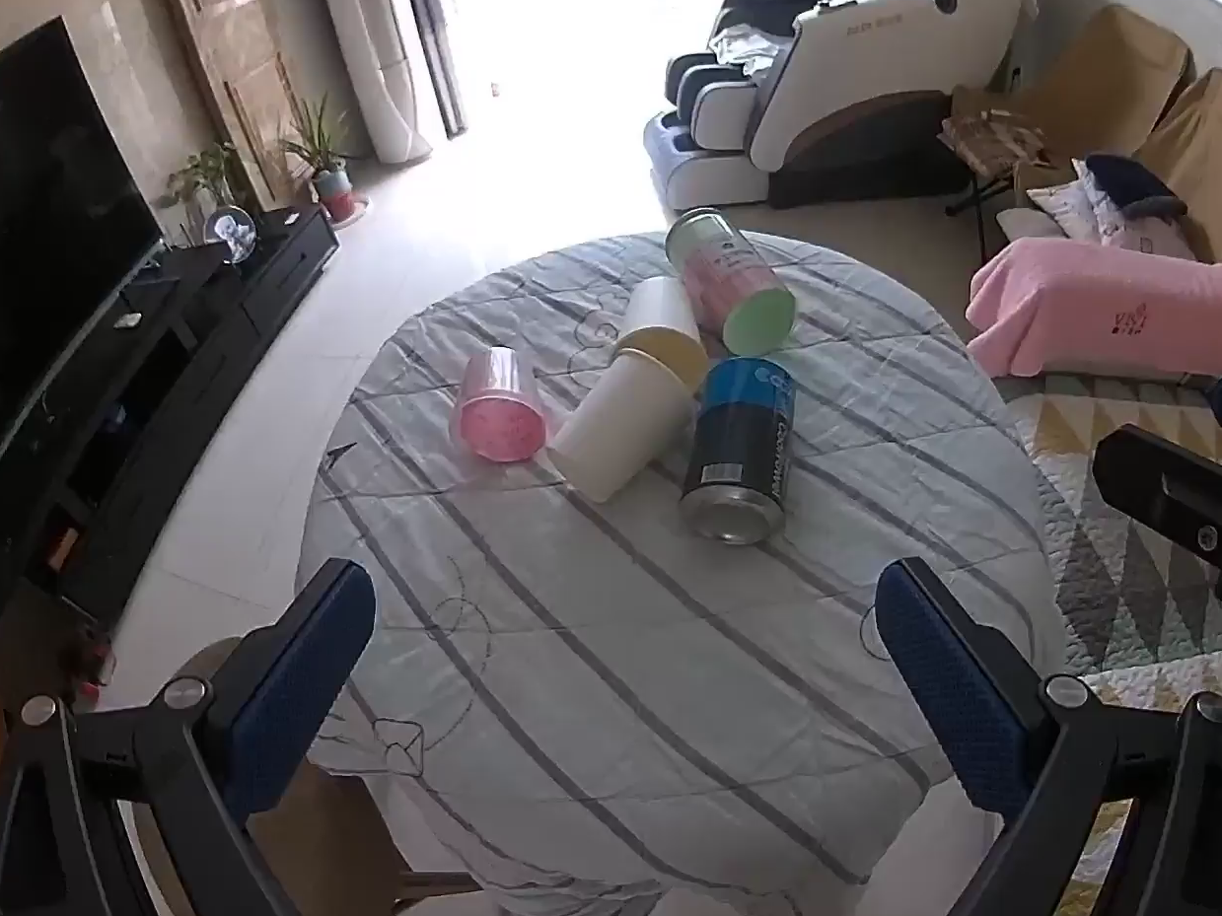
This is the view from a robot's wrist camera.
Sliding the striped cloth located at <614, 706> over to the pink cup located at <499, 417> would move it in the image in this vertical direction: up.
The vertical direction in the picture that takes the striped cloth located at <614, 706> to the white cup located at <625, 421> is up.
